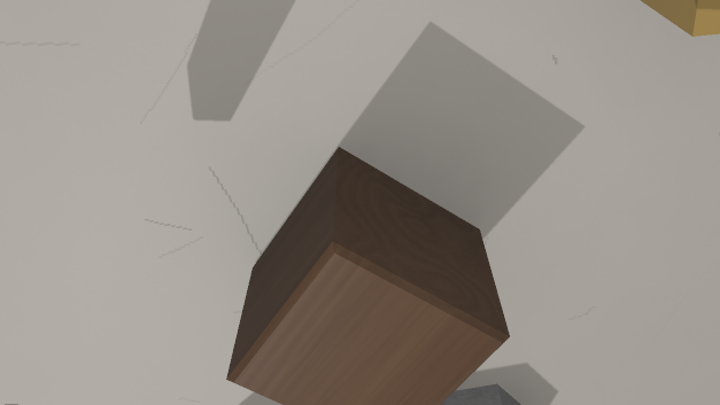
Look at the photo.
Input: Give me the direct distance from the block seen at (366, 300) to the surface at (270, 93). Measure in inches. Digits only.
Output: 2.0
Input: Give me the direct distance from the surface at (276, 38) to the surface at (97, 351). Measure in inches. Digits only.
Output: 4.0
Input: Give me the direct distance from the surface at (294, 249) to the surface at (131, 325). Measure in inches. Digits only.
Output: 2.6
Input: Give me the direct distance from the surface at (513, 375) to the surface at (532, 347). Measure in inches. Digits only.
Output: 0.4
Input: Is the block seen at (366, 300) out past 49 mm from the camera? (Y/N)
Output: Y
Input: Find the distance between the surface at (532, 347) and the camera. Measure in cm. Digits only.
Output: 18.0
